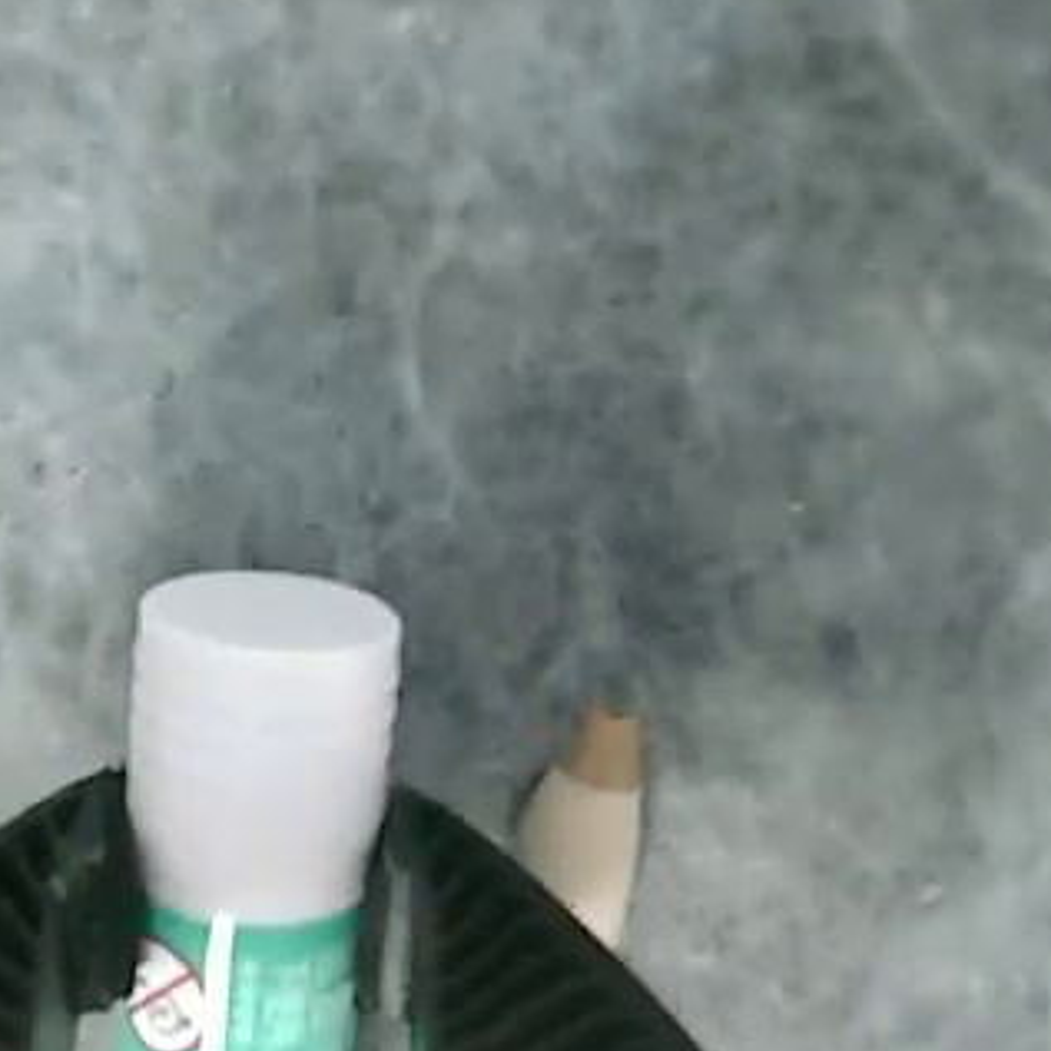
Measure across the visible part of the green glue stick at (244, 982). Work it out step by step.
Actual size: about 1.7 cm
Edges: (137, 975), (352, 990)
Size in the image = sqrt((352 - 137)^2 + (990 - 975)^2) = 216 px
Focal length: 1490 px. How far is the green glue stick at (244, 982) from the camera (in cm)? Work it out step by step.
Depth = focal length * actual size / size in the image = 1490 * 1.7 / 216 = 11.7 cm
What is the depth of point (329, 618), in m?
0.113
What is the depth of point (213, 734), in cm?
11.0
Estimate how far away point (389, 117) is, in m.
0.113
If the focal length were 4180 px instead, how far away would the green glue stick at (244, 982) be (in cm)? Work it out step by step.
Depth = focal length * actual size / size in the image = 4180 * 1.7 / 216 = 32.9 cm
